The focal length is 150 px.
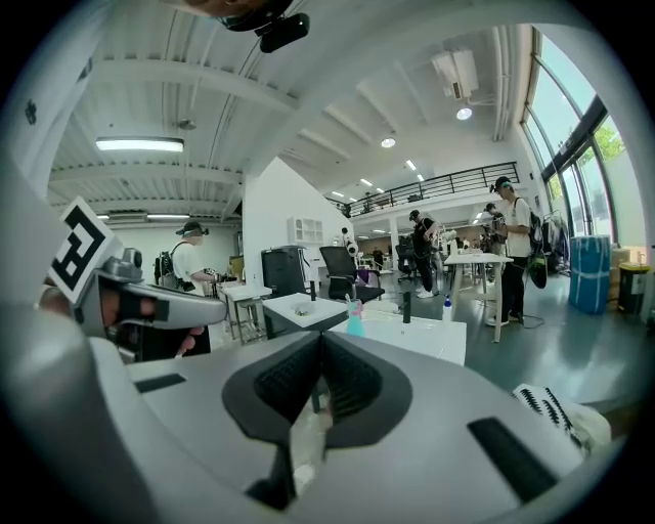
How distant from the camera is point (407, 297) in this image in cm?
72.1

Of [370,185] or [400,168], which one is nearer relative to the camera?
[400,168]

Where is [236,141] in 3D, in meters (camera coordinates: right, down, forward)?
(-1.267, -1.635, 1.680)

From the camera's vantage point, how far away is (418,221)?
2.342 m

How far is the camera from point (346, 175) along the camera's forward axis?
669.9cm

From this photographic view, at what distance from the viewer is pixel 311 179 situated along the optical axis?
6993mm

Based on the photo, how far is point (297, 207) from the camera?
12.327 ft

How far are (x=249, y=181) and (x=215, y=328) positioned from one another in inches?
101.04

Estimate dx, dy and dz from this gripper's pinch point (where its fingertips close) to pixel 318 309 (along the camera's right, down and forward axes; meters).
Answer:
(-0.054, 0.330, 0.994)

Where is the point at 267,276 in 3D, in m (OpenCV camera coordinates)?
(-0.950, 0.306, 2.363)

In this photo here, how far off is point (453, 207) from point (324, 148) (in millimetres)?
5533

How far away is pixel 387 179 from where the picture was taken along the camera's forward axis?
584.5 centimetres

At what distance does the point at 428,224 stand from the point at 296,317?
95.62 inches

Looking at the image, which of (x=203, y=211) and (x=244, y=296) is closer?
(x=244, y=296)

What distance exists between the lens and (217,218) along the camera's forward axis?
430.9 centimetres

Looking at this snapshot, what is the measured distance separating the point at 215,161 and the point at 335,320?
2933mm

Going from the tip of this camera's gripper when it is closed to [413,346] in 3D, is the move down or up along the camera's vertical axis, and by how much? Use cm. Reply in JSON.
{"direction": "down", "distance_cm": 31.8}

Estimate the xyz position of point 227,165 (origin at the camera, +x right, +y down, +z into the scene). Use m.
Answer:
(-1.723, -1.607, 2.166)

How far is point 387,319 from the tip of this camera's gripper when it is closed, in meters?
0.833

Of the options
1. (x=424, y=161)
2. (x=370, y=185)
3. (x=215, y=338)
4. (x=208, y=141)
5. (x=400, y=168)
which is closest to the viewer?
(x=208, y=141)

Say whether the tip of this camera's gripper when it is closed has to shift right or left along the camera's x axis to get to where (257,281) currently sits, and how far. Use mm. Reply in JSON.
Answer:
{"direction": "left", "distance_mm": 1132}

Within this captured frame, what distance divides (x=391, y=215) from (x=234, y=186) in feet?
17.430

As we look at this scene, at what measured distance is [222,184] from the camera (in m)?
2.766

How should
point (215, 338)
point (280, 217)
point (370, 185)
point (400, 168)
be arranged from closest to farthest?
point (215, 338) → point (280, 217) → point (400, 168) → point (370, 185)

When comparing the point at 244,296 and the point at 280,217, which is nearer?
the point at 244,296

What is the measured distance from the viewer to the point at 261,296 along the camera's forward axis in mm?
1713

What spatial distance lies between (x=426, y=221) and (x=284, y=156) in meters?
6.506
